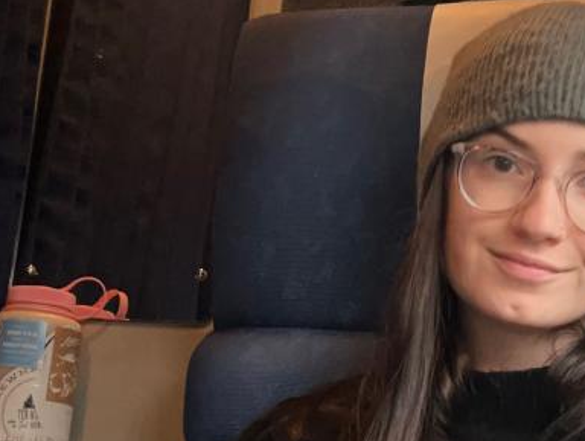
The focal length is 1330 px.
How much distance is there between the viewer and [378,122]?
1.37m

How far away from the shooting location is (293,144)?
1380mm

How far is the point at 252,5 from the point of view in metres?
1.93

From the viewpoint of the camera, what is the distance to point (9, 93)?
1775 millimetres

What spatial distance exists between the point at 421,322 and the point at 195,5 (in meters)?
1.07

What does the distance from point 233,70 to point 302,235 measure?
236mm

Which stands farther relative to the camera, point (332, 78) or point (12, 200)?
point (12, 200)

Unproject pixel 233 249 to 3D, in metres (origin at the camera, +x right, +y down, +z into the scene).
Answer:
(-0.06, 0.03, 1.39)

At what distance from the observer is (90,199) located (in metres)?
1.92

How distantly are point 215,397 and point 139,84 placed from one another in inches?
30.7

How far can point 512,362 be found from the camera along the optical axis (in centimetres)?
121

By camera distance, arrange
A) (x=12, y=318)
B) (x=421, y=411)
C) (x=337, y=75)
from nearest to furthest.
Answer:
(x=421, y=411)
(x=337, y=75)
(x=12, y=318)

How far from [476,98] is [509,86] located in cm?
4

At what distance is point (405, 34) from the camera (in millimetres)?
1395

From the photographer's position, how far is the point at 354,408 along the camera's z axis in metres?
1.20

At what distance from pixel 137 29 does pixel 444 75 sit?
803 mm

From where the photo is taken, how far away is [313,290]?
1350mm

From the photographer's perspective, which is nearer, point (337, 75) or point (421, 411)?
point (421, 411)

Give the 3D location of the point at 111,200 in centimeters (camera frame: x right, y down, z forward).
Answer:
(-26, -3, 195)

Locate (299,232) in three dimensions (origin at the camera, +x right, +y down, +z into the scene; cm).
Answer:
(1, 1, 136)

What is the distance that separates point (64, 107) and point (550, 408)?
0.98 metres

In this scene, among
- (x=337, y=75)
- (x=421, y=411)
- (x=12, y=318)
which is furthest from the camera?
(x=12, y=318)

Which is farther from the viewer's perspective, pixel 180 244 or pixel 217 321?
pixel 180 244
